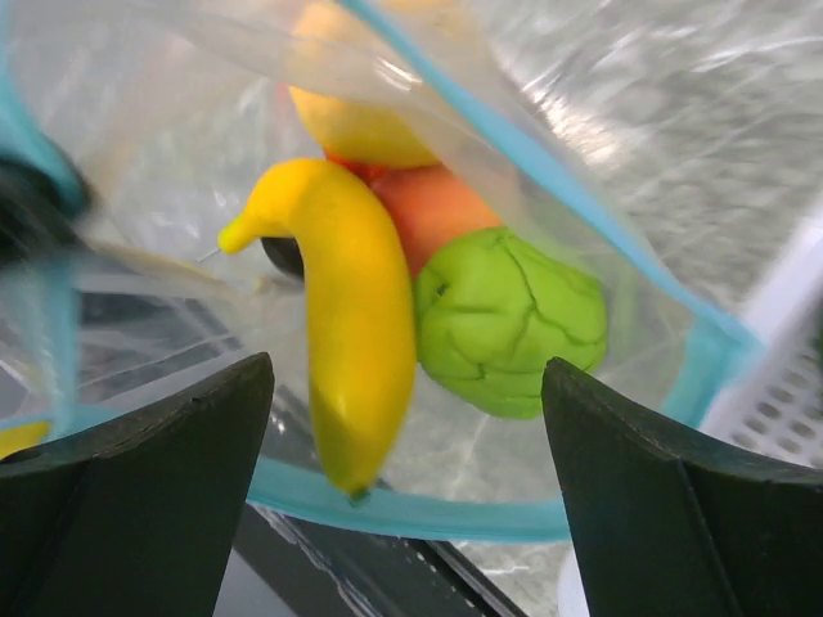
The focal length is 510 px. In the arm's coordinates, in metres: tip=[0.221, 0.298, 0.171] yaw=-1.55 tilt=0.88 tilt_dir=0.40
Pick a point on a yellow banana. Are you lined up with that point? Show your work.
Yellow banana: pixel (315, 202)
Spot straight below the gripper: (414, 364)
Error right in the image ≈ -0.043 m
Error up in the image ≈ 0.052 m
Image right, in the arm's axes = (cos(yaw), sin(yaw)) = (cos(-1.55), sin(-1.55)) = (0.021, -1.000)
Image up, in the arm's axes = (-sin(yaw), cos(yaw)) = (1.000, 0.021)
Move = error right × image right + error up × image up = -0.043 × (0.021, -1.000) + 0.052 × (1.000, 0.021) = (0.051, 0.044) m
Target = tip + move = (0.221, 0.298) + (0.051, 0.044) = (0.272, 0.342) m
Length of the move = √(0.051² + 0.044²) = 0.067 m
Lined up (within 0.02 m)? 0.067 ≥ 0.02, so no
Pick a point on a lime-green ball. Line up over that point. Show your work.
Lime-green ball: pixel (502, 307)
Spot straight below the gripper: (414, 364)
Error right in the image ≈ 0.022 m
Error up in the image ≈ 0.017 m
Image right, in the arm's axes = (cos(yaw), sin(yaw)) = (cos(-1.55), sin(-1.55)) = (0.021, -1.000)
Image up, in the arm's axes = (-sin(yaw), cos(yaw)) = (1.000, 0.021)
Move = error right × image right + error up × image up = 0.022 × (0.021, -1.000) + 0.017 × (1.000, 0.021) = (0.017, -0.022) m
Target = tip + move = (0.221, 0.298) + (0.017, -0.022) = (0.238, 0.276) m
Length of the move = √(0.017² + (-0.022)²) = 0.028 m
Lined up to begin with (within 0.02 m)? 0.028 ≥ 0.02, so no
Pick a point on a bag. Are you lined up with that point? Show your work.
Bag: pixel (175, 99)
Spot straight below the gripper: (414, 364)
Error right in the image ≈ -0.272 m
Error up in the image ≈ 0.158 m
Image right, in the arm's axes = (cos(yaw), sin(yaw)) = (cos(-1.55), sin(-1.55)) = (0.021, -1.000)
Image up, in the arm's axes = (-sin(yaw), cos(yaw)) = (1.000, 0.021)
Move = error right × image right + error up × image up = -0.272 × (0.021, -1.000) + 0.158 × (1.000, 0.021) = (0.152, 0.275) m
Target = tip + move = (0.221, 0.298) + (0.152, 0.275) = (0.373, 0.573) m
Length of the move = √(0.152² + 0.275²) = 0.314 m
Lined up (within 0.02 m)? 0.314 ≥ 0.02, so no
